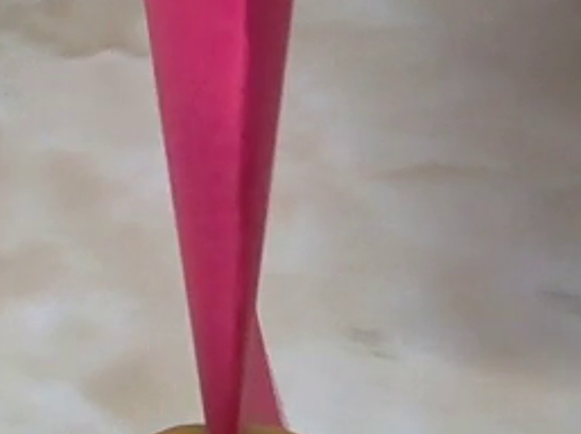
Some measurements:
[request] quick check: the spot at 410,337 or the spot at 57,261 closer to cam?
[reply] spot at 410,337
[request] quick check: the spot at 319,229 or the spot at 23,200 closer to cam?
[reply] spot at 319,229
[request] What's the depth of the spot at 82,358 in this frame? (Unit: cm) Digits only.
[reply] 27.5
[request] how far is the spot at 57,261 from the spot at 23,200 in real life
(Unit: cm) Digits only.
[reply] 2.4
[request] What's the range from the camera to the spot at 66,37? (Unit: cm) Digits only.
[reply] 27.6
[request] I'd like the distance from the camera to the spot at 125,35. (Unit: cm) Digits only.
[reply] 26.7
[request] Please estimate how far the spot at 66,37 lies from the spot at 410,337. (Unit: cm) Digits only.
[reply] 14.0
